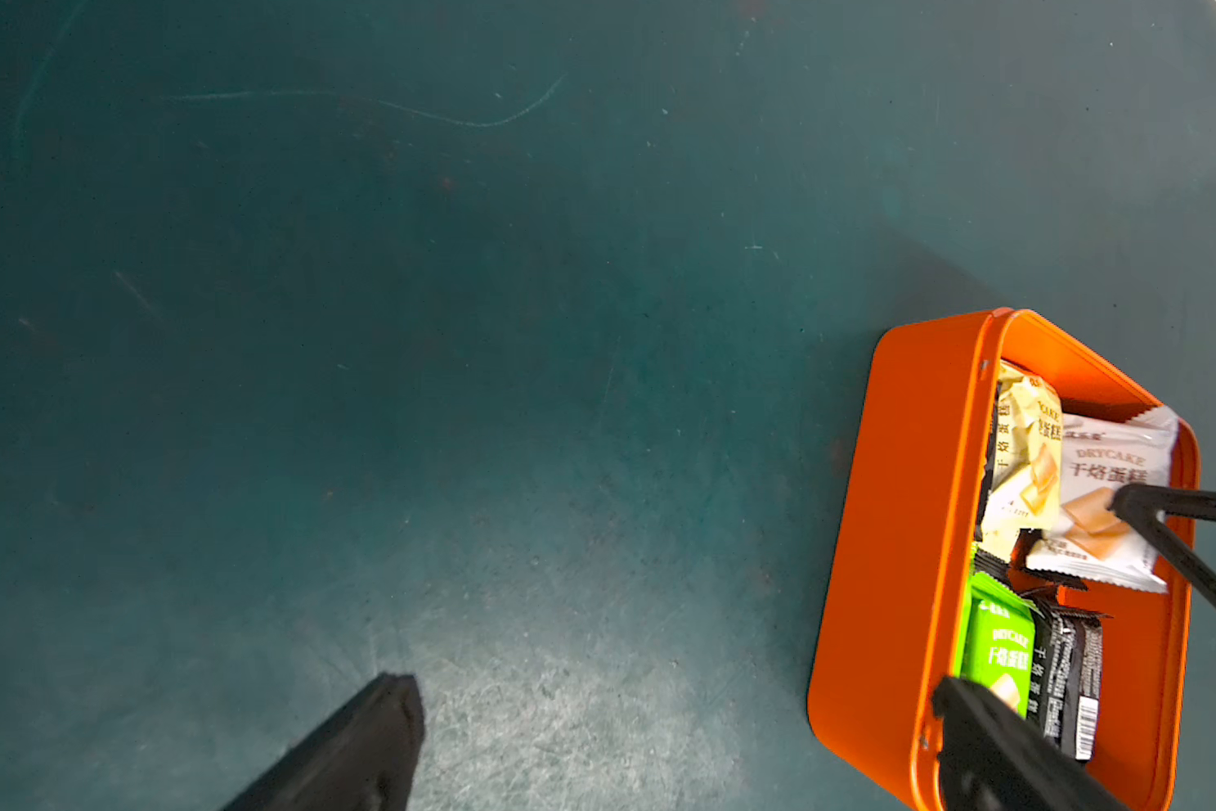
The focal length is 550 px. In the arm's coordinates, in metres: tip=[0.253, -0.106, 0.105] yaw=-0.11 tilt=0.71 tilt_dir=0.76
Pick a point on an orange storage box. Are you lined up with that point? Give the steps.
Orange storage box: at (901, 561)
Spot straight below the gripper: (539, 586)
Gap right in the image ≈ 0.131 m
Gap up in the image ≈ 0.000 m
Image right, in the arm's axes = (cos(yaw), sin(yaw)) = (cos(-0.11), sin(-0.11)) = (0.994, -0.110)
Image up, in the arm's axes = (-sin(yaw), cos(yaw)) = (0.110, 0.994)
Move = gap right × image right + gap up × image up = 0.131 × (0.994, -0.110) + 0.000 × (0.110, 0.994) = (0.130, -0.014) m
Target = tip + move = (0.253, -0.106) + (0.130, -0.014) = (0.383, -0.120) m
Length of the move = √(0.130² + (-0.014)²) = 0.131 m
Lined up (within 0.02 m)? 0.131 ≥ 0.02, so no
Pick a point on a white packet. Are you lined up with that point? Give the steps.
White packet: at (1114, 455)
Spot straight below the gripper: (539, 586)
Gap right in the image ≈ 0.253 m
Gap up in the image ≈ 0.037 m
Image right, in the arm's axes = (cos(yaw), sin(yaw)) = (cos(-0.11), sin(-0.11)) = (0.994, -0.110)
Image up, in the arm's axes = (-sin(yaw), cos(yaw)) = (0.110, 0.994)
Move = gap right × image right + gap up × image up = 0.253 × (0.994, -0.110) + 0.037 × (0.110, 0.994) = (0.256, 0.009) m
Target = tip + move = (0.253, -0.106) + (0.256, 0.009) = (0.509, -0.097) m
Length of the move = √(0.256² + 0.009²) = 0.256 m
Lined up (within 0.02 m)? 0.256 ≥ 0.02, so no
